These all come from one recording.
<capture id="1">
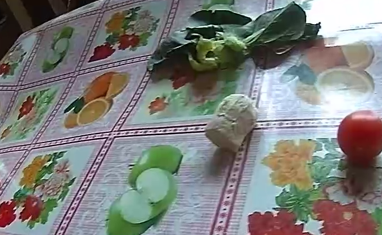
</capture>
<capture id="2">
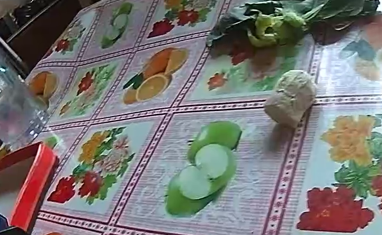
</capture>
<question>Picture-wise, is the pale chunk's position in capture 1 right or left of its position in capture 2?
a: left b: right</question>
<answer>a: left</answer>
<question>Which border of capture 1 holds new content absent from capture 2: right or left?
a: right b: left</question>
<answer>a: right</answer>
